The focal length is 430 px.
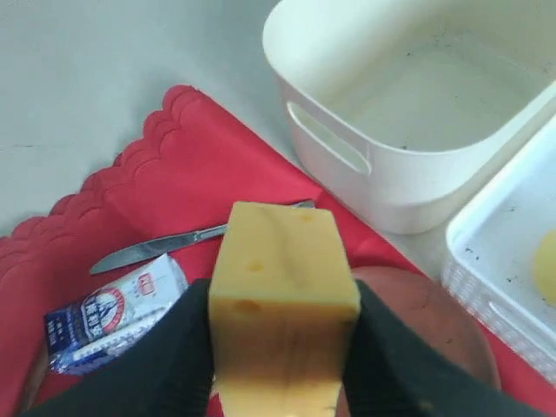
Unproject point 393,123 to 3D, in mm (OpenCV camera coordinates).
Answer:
(113, -65, 413)

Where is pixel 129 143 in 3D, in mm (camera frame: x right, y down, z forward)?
(-152, -49, 447)

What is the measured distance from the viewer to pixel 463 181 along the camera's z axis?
282mm

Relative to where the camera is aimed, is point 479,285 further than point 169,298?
No

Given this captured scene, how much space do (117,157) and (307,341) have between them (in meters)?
0.39

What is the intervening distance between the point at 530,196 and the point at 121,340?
34.0 centimetres

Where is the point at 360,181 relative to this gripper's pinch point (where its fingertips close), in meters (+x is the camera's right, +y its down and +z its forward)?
(0.058, -0.041, 0.182)

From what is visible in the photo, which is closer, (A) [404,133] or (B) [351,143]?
(B) [351,143]

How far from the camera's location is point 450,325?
30.9 cm

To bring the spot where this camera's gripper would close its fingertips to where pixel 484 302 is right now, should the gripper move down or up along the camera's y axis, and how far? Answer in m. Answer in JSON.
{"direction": "down", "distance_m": 0.039}

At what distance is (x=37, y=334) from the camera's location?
1.207 ft

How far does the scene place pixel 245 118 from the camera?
1.477 ft

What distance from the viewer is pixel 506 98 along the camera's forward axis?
40.5 centimetres

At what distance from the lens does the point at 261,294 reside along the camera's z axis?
9.4cm

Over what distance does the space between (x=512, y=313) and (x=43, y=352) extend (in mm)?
351

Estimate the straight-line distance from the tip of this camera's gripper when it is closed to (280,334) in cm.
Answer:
2.1

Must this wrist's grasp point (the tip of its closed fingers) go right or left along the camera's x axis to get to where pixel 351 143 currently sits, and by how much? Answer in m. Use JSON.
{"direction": "right", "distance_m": 0.045}

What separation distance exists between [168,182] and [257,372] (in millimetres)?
328

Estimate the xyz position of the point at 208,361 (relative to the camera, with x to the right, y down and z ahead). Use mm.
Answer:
(-16, 41, 104)

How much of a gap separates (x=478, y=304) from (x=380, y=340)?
0.24m

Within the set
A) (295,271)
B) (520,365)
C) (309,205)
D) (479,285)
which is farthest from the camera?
(309,205)

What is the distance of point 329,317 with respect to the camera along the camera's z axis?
0.10 metres

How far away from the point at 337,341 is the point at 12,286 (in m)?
0.39

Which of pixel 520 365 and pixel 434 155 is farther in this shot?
pixel 520 365

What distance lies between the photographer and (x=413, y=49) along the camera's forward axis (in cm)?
45.2

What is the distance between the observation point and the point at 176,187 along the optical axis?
0.41 meters

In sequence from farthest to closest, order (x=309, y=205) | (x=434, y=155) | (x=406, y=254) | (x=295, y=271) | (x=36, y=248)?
(x=36, y=248)
(x=309, y=205)
(x=406, y=254)
(x=434, y=155)
(x=295, y=271)
